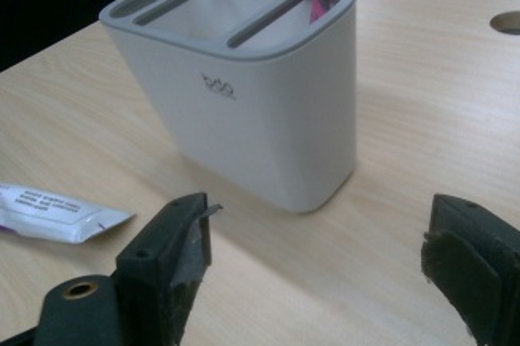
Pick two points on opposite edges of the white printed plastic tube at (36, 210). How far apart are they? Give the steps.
Actual span ≈ 3.3 cm
Edges: (31, 237), (41, 192)
Span in the image = sqrt((41 - 31)^2 + (237 - 192)^2) = 46 px
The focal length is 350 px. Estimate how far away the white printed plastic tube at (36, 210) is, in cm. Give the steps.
Depth = focal length * actual span / span in the image = 350 * 3.3 / 46 = 25.1 cm
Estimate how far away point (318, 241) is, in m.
0.209
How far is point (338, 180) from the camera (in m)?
0.222
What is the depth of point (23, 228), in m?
0.232
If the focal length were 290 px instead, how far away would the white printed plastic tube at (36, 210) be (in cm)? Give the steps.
Depth = focal length * actual span / span in the image = 290 * 3.3 / 46 = 20.8 cm
